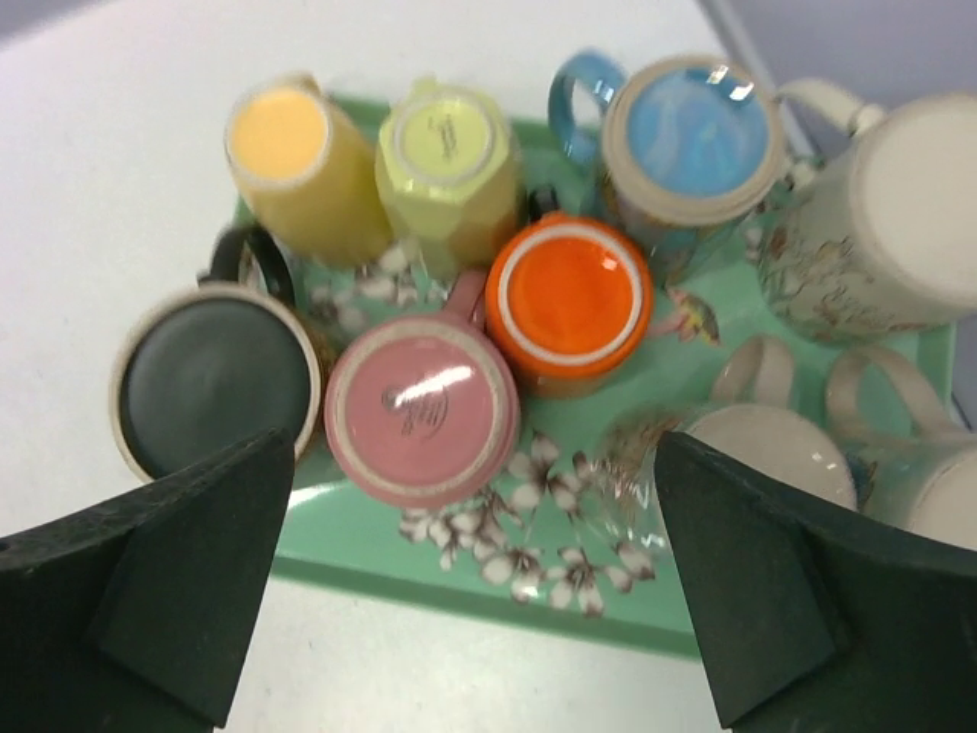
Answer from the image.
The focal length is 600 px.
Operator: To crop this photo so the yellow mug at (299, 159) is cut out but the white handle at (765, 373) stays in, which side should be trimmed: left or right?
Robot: left
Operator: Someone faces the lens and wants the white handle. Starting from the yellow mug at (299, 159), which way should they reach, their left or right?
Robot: left
